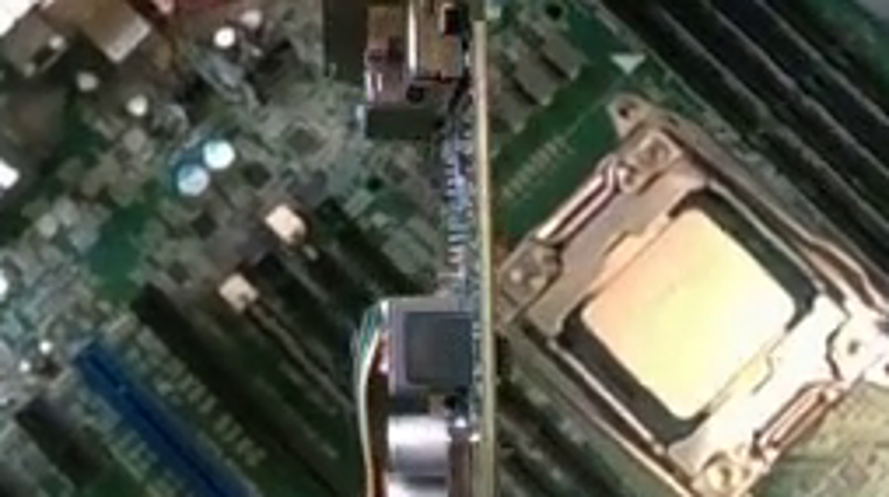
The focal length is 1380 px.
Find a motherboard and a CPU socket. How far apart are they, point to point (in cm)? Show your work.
Motherboard: at (869, 453), depth ≈ 34.4 cm
CPU socket: at (698, 313), depth ≈ 34.5 cm
Difference in the image plane ≈ 5.6 cm
Depth difference = 34.5 − 34.4 = 0.1 cm
Distance = √(difference in the image plane² + depth difference²) = √(5.6² + 0.1²) = 5.6 cm
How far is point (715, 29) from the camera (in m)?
0.361
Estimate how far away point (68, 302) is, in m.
0.362
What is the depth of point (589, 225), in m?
0.352
